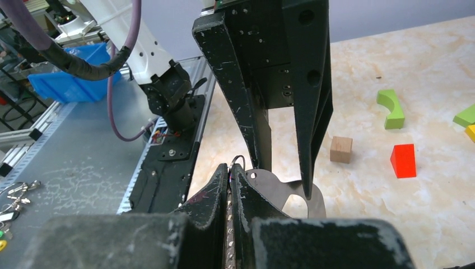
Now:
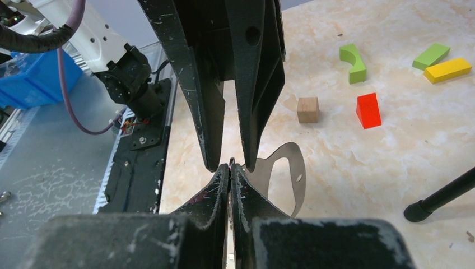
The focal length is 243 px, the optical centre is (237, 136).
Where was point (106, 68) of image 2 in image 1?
[150, 81]
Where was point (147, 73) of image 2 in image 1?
[187, 88]
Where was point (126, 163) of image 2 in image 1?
[153, 173]
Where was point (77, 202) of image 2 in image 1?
[102, 203]
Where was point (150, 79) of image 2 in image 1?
[188, 95]
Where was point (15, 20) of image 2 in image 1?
[67, 19]
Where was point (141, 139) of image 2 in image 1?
[171, 151]
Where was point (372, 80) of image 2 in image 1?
[409, 128]
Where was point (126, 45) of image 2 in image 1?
[171, 61]
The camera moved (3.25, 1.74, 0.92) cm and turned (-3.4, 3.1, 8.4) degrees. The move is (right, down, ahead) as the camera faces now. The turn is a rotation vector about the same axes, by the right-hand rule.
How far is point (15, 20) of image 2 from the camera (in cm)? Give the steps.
Match in image 1: (67, 19)
Lens distortion: small
Corrected for the turn = (67, 19) rotated by (3.4, -3.1, -8.4) degrees = (23, 25)
Shift in x = 23 − 15 = 8 px, too small to triangulate
Estimated depth ≈ 116.0 cm
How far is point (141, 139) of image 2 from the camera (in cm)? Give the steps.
Match in image 1: (171, 151)
Lens distortion: small
Corrected for the turn = (171, 151) rotated by (3.4, -3.1, -8.4) degrees = (159, 147)
Shift in x = 159 − 141 = 18 px
Pixels from centre = 159 − 237 = -78 px
Depth = (focal length × move right − pixels from centre × move ahead) / shift = (243 × 3.25 − (-78) × 0.92) / 18 = (789.75 − (-71.76)) / 18 = 861.51 / 18 = 47.9 cm
